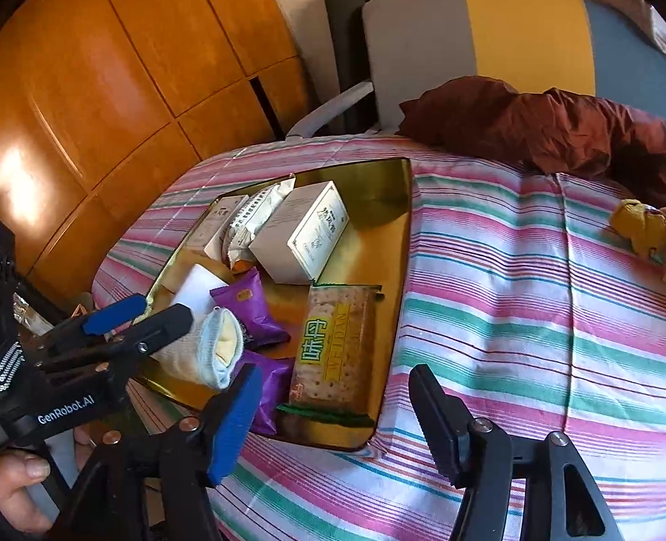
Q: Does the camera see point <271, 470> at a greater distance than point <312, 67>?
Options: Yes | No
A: No
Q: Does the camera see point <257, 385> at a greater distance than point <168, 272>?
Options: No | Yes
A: No
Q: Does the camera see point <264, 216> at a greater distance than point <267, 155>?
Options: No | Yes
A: No
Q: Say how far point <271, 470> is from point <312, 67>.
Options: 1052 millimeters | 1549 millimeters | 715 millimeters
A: 1549 millimeters
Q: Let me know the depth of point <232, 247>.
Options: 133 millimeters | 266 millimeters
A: 266 millimeters
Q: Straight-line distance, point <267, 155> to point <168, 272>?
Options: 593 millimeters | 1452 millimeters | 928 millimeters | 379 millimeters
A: 379 millimeters
